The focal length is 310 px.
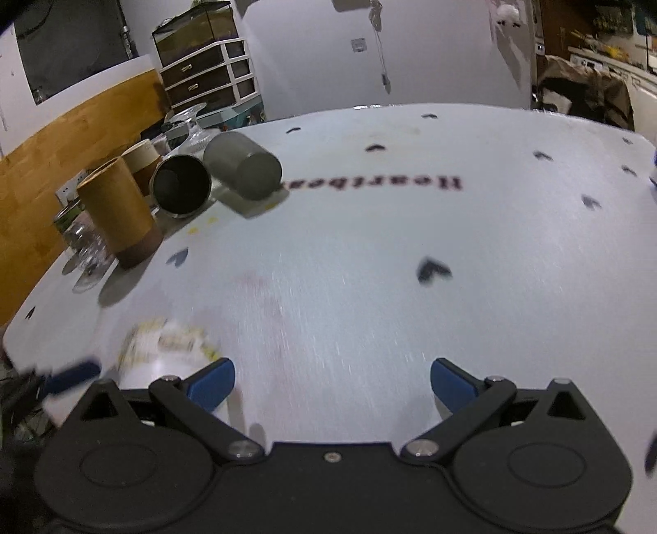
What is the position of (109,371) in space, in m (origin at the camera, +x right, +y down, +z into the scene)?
(-0.198, 0.076, 0.206)

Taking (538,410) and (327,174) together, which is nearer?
(538,410)

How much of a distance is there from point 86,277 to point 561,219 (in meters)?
0.59

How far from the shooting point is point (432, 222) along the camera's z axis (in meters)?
0.25

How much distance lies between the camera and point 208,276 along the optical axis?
0.869 feet

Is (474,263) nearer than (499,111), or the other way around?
(474,263)

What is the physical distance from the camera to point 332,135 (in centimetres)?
46.2

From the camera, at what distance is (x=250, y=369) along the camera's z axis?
0.615ft

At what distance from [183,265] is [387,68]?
111.3 cm

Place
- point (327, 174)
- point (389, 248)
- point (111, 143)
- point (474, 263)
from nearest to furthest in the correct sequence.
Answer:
point (474, 263) < point (389, 248) < point (327, 174) < point (111, 143)

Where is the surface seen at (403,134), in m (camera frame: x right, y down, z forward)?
(0.103, -0.230, 0.418)

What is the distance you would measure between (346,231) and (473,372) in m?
0.16

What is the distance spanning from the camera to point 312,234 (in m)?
0.28

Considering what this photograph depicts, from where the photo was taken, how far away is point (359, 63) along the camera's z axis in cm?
96.5

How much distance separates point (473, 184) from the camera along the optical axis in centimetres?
28.6

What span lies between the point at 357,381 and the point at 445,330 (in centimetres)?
6.3

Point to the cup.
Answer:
[164, 349]

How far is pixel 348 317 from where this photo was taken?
0.20 m
